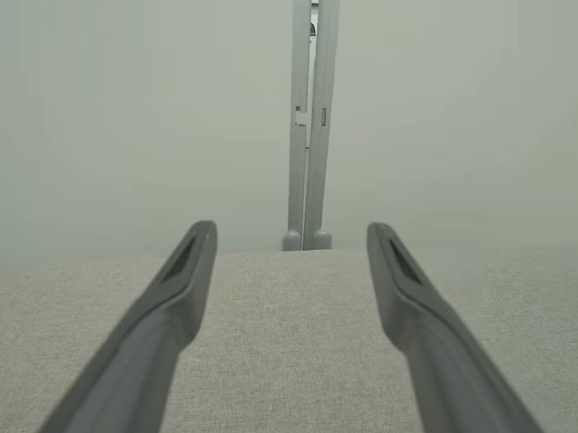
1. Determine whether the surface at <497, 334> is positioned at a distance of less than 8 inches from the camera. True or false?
False.
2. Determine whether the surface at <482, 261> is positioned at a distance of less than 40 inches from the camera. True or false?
True.
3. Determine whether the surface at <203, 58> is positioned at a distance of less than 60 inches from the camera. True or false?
True.
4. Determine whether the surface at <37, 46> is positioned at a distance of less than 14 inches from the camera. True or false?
False.
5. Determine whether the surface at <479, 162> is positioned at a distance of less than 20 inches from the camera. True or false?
False.
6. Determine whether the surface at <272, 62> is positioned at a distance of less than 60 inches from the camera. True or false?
True.
